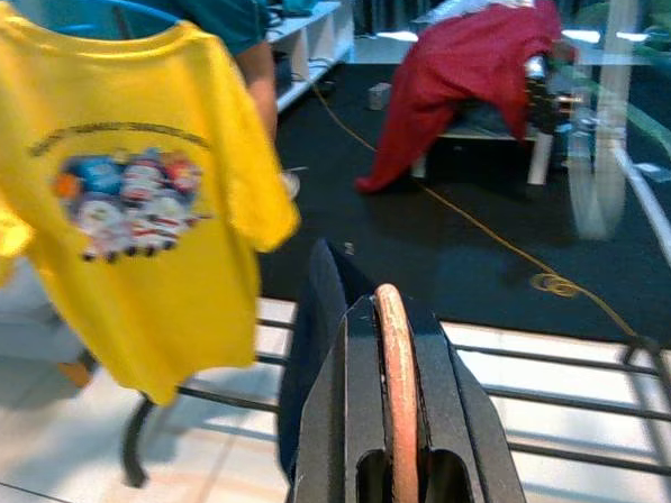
From the camera's point of view, is the point at (88, 382) or the point at (93, 235) farther away? Answer in JSON.
Answer: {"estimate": "point at (88, 382)"}
Tell me the distance from the camera to the point at (52, 49). Use millimetres. A rough figure will do. Answer in JSON.
Answer: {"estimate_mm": 479}
Depth difference? the point at (135, 323) vs. the point at (28, 63). Use millimetres. A rough figure will do. Answer in JSON.
Answer: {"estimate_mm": 212}
am i right that the point at (631, 444) is further from camera than the point at (501, 67)
Answer in JSON.
Answer: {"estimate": false}
What is the distance between the point at (135, 323) and the point at (52, 49), measured point to point, in millimetres? A rough figure will do. Answer in JSON.
Answer: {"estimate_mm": 383}
